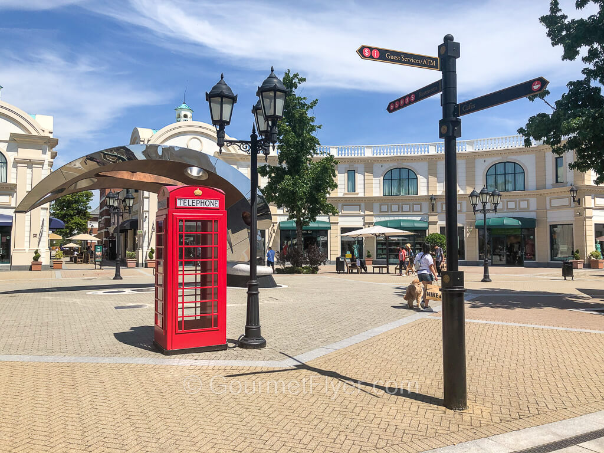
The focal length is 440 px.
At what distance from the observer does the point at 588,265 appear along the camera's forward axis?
3066 centimetres

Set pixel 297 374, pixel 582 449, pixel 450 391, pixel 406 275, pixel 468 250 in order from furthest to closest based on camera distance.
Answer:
pixel 468 250 → pixel 406 275 → pixel 297 374 → pixel 450 391 → pixel 582 449

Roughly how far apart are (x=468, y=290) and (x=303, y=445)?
14255mm

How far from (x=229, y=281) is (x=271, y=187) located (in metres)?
10.3

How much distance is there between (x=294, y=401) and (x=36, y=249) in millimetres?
28808

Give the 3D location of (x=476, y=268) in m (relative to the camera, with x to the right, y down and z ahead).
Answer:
(12.66, 3.05, 31.98)

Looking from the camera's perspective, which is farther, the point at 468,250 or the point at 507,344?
the point at 468,250

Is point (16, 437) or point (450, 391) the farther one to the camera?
point (450, 391)

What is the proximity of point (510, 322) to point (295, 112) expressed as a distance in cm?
1927

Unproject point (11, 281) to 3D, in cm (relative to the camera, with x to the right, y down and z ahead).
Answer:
(-1306, 248, 1986)

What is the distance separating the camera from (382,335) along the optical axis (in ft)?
27.6

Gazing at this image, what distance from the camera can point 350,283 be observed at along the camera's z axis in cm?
1920

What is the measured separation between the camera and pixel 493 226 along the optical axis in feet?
112

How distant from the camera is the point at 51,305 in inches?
481

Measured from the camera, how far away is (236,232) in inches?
666

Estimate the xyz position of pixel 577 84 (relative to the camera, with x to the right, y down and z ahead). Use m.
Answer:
(8.39, -4.31, 13.44)

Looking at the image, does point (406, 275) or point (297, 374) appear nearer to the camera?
point (297, 374)

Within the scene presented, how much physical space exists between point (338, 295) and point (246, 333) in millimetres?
7570

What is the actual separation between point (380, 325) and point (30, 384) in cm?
634

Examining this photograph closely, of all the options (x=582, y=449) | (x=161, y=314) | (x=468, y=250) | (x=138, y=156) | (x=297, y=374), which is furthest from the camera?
(x=468, y=250)

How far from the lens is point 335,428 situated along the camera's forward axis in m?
4.27

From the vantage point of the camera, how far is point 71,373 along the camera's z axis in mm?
5898

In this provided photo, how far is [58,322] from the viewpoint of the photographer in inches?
379
